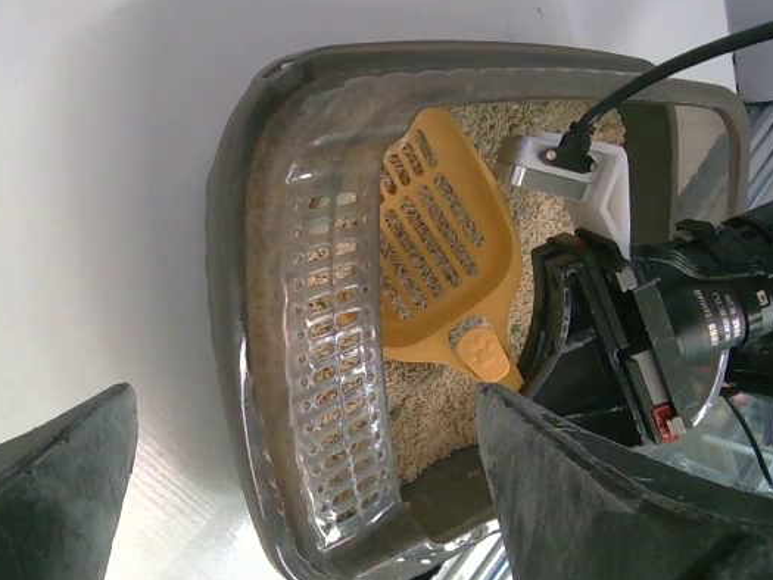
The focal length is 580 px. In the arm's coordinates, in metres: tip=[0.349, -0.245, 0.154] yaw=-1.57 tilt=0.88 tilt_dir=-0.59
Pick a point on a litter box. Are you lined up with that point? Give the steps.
Litter box: pixel (349, 532)
Spot straight below the gripper: (138, 322)
Offset right in the image ≈ 0.069 m
Offset up in the image ≈ -0.095 m
Image right, in the arm's axes = (cos(yaw), sin(yaw)) = (cos(-1.57), sin(-1.57)) = (0.001, -1.000)
Image up, in the arm's axes = (-sin(yaw), cos(yaw)) = (1.000, 0.001)
Move = offset right × image right + offset up × image up = 0.069 × (0.001, -1.000) + (-0.095) × (1.000, 0.001) = (-0.095, -0.069) m
Target = tip + move = (0.349, -0.245) + (-0.095, -0.069) = (0.254, -0.314) m
Distance to move = √((-0.095)² + (-0.069)²) = 0.117 m
Lined up (within 0.02 m)? 0.117 ≥ 0.02, so no
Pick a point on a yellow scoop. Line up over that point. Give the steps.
Yellow scoop: pixel (451, 258)
Spot straight below the gripper: (138, 322)
Offset right in the image ≈ 0.136 m
Offset up in the image ≈ 0.026 m
Image right, in the arm's axes = (cos(yaw), sin(yaw)) = (cos(-1.57), sin(-1.57)) = (0.001, -1.000)
Image up, in the arm's axes = (-sin(yaw), cos(yaw)) = (1.000, 0.001)
Move = offset right × image right + offset up × image up = 0.136 × (0.001, -1.000) + 0.026 × (1.000, 0.001) = (0.026, -0.136) m
Target = tip + move = (0.349, -0.245) + (0.026, -0.136) = (0.375, -0.381) m
Distance to move = √(0.026² + (-0.136)²) = 0.138 m
Lined up before the move (within 0.02 m)? 0.138 ≥ 0.02, so no
